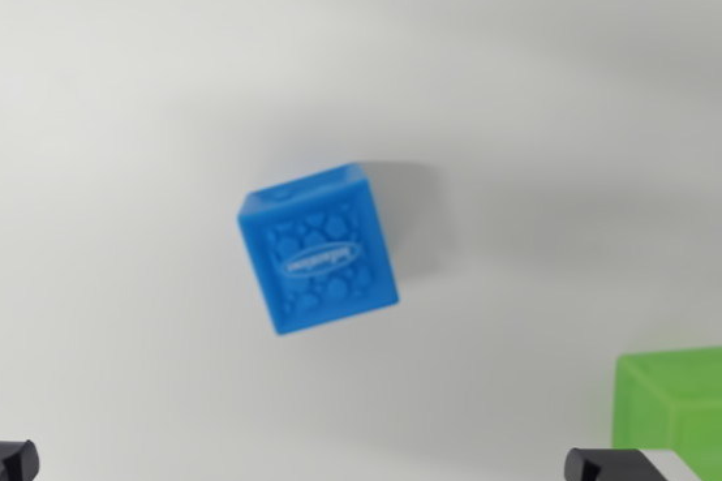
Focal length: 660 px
distance from the blue cube @ 312,233 to the green cube @ 667,391 = 178 millimetres
the blue cube @ 312,233 - width = 52 millimetres
